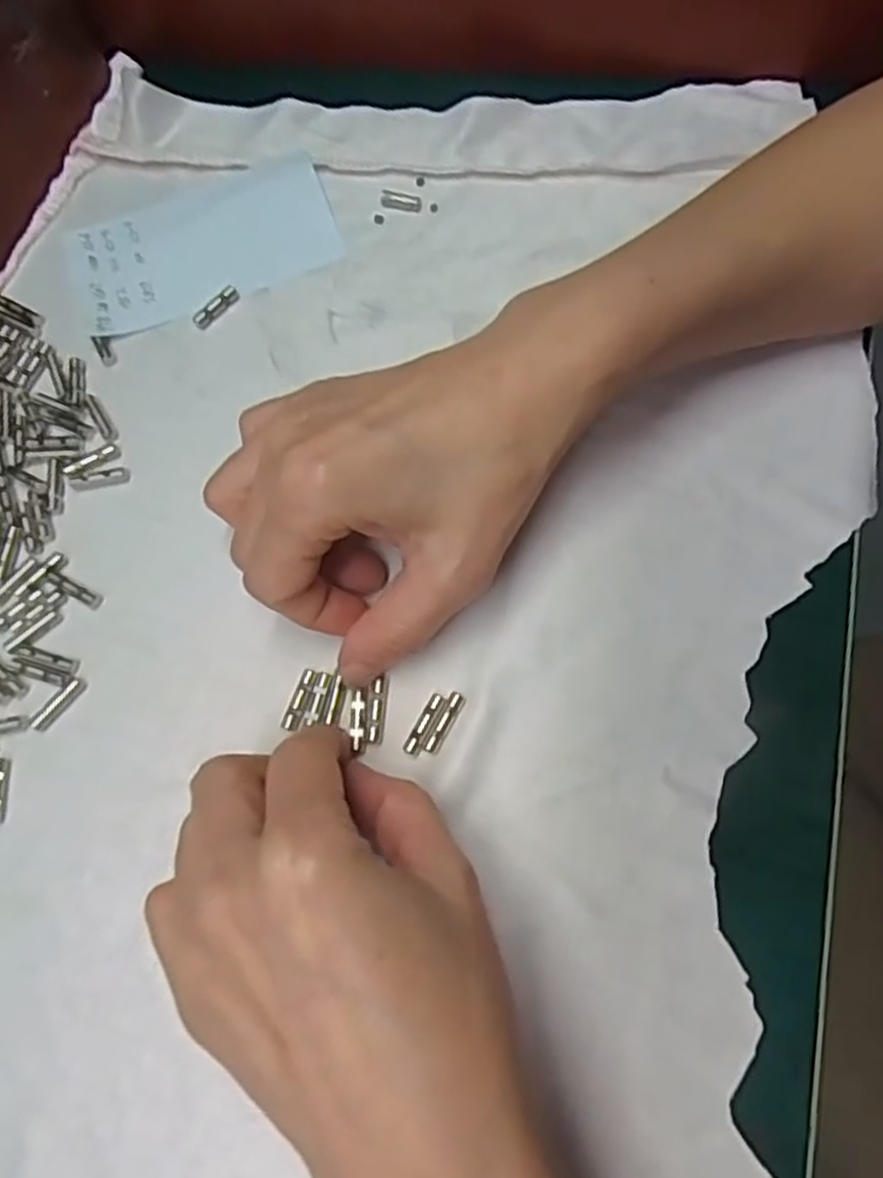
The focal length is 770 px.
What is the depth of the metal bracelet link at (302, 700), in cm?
24.5
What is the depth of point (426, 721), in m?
0.237
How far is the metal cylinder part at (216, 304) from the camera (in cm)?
29.5
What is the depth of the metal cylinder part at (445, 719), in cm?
23.8
